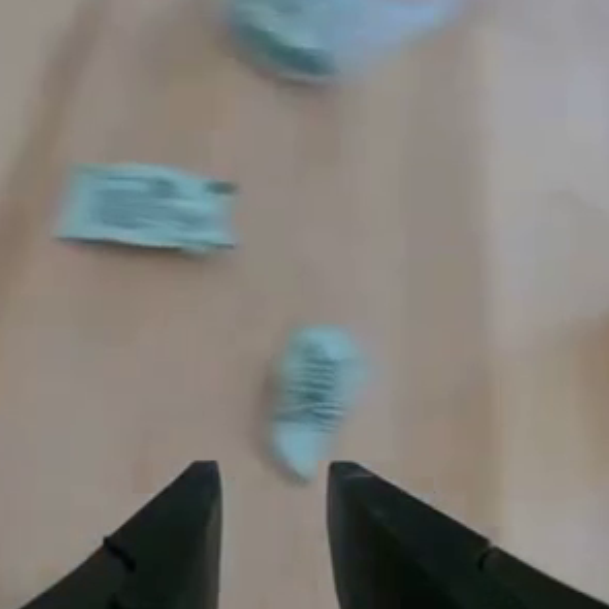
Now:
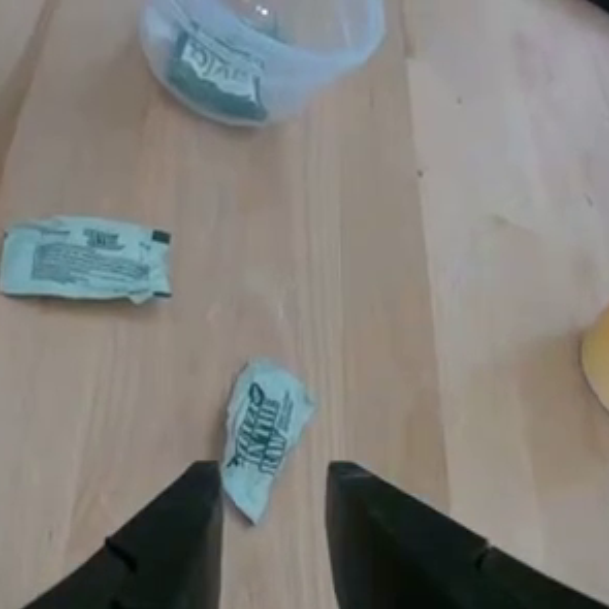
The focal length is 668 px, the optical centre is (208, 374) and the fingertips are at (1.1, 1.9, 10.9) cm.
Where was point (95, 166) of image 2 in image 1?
[159, 114]
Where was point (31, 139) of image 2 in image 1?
[96, 83]
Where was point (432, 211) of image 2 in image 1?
[496, 179]
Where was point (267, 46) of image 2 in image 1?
[333, 0]
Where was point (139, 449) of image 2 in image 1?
[192, 398]
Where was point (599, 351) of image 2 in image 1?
out of view
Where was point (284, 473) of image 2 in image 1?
[336, 434]
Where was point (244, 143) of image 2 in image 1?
[308, 97]
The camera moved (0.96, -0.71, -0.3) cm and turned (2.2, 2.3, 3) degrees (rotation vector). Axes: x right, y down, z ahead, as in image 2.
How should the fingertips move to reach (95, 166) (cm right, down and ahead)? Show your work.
In image 1: (159, 114)
Lens distortion: small
Without the rotation = (159, 114) rotated by (-2.2, -2.3, -3) degrees = (120, 146)
Shift in x = 120 - 95 = 25 px
Pixels from centre = 120 - 208 = -88 px
Depth = (focal length * move right - pixels from centre * move ahead) / shift = (668 * 0.96 - (-88) * (-0.3)) / 25 = (641.28 - 26.4) / 25 = 614.88 / 25 = 24.6 cm
Right of the camera = (x - centre x) * depth / focal length = (95 - 208) * 24.6 / 668 = -4.2 cm
Down from the camera = (y - centre y) * depth / focal length = (166 - 374) * 24.6 / 668 = -7.7 cm
Offset = (right, down, depth) - fingertips = (-4.2, -7.7, 24.6) - (1.1, 1.9, 10.9) = (-5.3, -9.6, 13.7) cm
Between the fingers? no
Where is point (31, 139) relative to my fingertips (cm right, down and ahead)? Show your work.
In image 1: (96, 83)
Lens distortion: small
Without the rotation = (96, 83) rotated by (-2.2, -2.3, -3) degrees = (56, 118)
Shift in x = 56 - 31 = 25 px
Pixels from centre = 56 - 208 = -152 px
Depth = (focal length * move right - pixels from centre * move ahead) / shift = (668 * 0.96 - (-152) * (-0.3)) / 25 = (641.28 - 45.6) / 25 = 595.68 / 25 = 23.8 cm
Right of the camera = (x - centre x) * depth / focal length = (31 - 208) * 23.8 / 668 = -6.3 cm
Down from the camera = (y - centre y) * depth / focal length = (139 - 374) * 23.8 / 668 = -8.4 cm
Offset = (right, down, depth) - fingertips = (-6.3, -8.4, 23.8) - (1.1, 1.9, 10.9) = (-7.4, -10.3, 12.9) cm
Between the fingers? no
